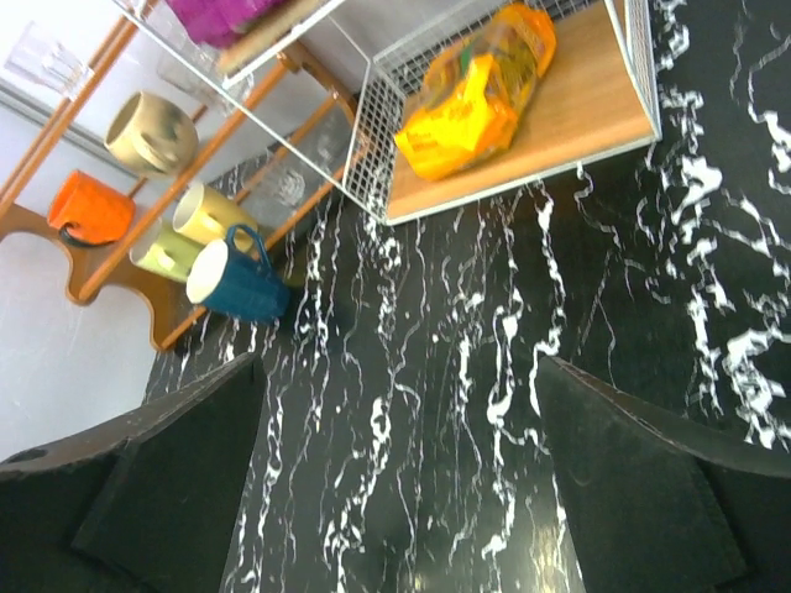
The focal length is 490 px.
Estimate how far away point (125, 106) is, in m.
0.625
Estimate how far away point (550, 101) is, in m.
0.480
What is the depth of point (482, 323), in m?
0.447
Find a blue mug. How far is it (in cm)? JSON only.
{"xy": [235, 284], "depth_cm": 57.6}
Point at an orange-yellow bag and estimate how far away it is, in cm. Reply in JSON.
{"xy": [478, 83], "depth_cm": 42.2}
